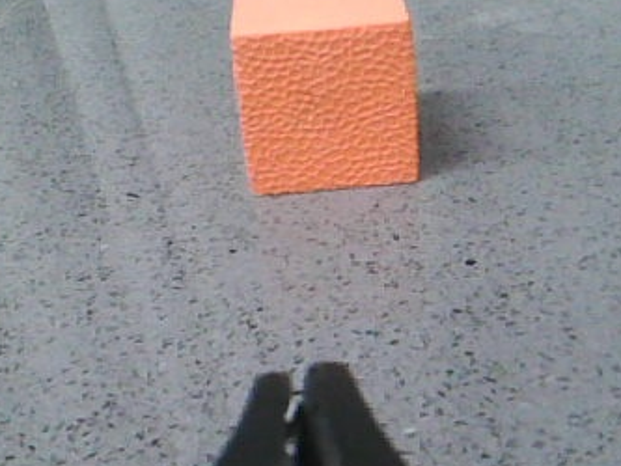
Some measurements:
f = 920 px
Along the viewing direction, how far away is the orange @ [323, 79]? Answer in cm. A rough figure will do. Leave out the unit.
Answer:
30
